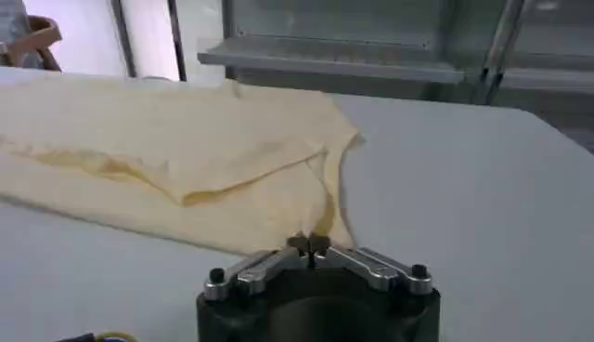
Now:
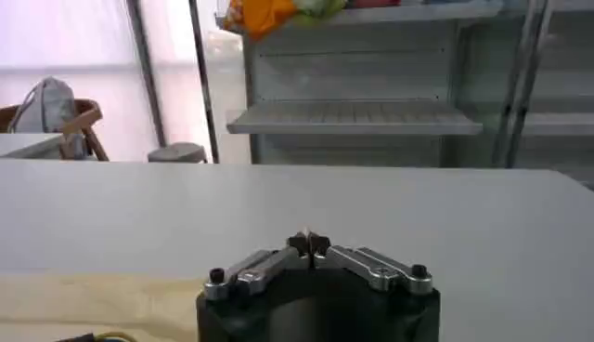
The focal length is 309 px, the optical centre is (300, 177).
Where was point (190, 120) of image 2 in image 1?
[163, 52]
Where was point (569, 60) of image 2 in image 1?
[561, 15]
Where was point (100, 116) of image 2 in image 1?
[59, 37]
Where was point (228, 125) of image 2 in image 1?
[200, 54]
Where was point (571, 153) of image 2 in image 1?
[545, 114]
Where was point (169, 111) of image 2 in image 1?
[140, 41]
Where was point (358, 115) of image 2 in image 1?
[340, 55]
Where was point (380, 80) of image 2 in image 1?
[366, 21]
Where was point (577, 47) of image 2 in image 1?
[572, 0]
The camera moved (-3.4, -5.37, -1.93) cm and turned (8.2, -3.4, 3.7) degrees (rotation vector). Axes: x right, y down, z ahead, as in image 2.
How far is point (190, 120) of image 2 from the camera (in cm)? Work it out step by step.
Match in image 1: (163, 52)
Lens distortion: small
Corrected for the turn = (163, 52) rotated by (-8.2, 3.4, -3.7) degrees = (184, 111)
Parallax in y = 111 − 120 = -9 px, too small to triangulate
Depth ≈ 179.9 cm
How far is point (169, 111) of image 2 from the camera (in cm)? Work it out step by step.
Match in image 1: (140, 41)
Lens distortion: small
Corrected for the turn = (140, 41) rotated by (-8.2, 3.4, -3.7) degrees = (163, 103)
Parallax in y = 103 − 111 = -8 px, too small to triangulate
Depth ≈ 181.0 cm
